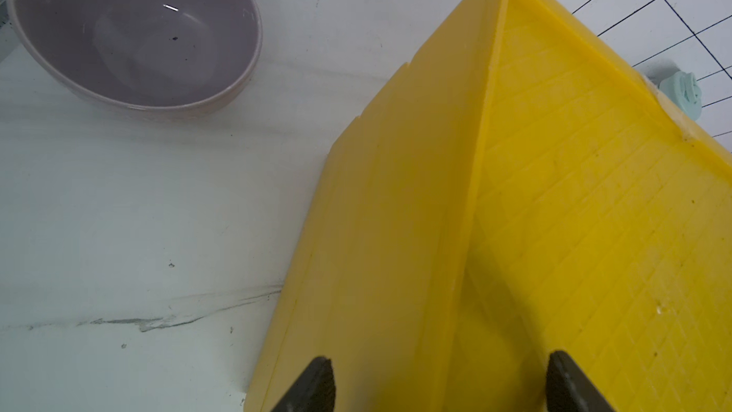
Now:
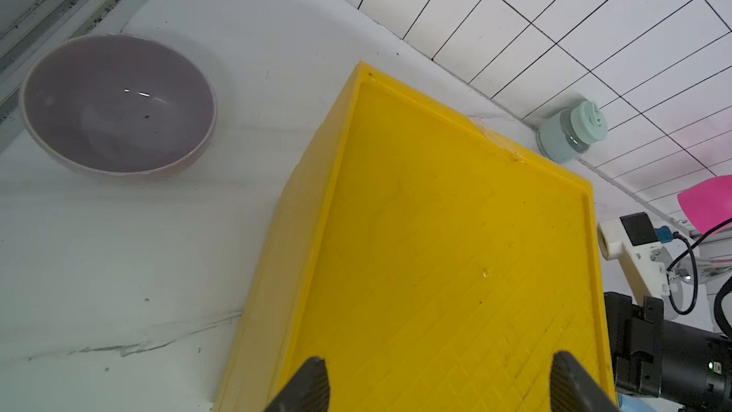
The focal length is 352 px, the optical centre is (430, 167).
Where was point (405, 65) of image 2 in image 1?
hidden
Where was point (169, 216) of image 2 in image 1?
[199, 166]
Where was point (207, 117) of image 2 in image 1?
[249, 44]
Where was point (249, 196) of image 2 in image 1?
[293, 150]
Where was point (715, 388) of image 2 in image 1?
moved
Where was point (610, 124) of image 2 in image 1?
[704, 101]
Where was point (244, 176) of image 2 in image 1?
[287, 124]
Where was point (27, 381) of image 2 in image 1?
[28, 355]
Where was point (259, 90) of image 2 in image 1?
[308, 20]
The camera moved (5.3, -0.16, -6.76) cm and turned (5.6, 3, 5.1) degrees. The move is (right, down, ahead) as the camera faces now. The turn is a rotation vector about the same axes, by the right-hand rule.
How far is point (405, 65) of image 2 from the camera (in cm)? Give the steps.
Match in image 1: hidden, so can't triangulate
Estimated depth ~ 52.3 cm
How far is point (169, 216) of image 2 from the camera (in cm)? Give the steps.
Match in image 1: (199, 166)
Lens distortion: small
Corrected for the turn = (199, 166) rotated by (-5.6, -3, -5.1) degrees = (172, 223)
Disparity in y = 223 - 216 = 7 px, too small to triangulate
Estimated depth ~ 30.7 cm
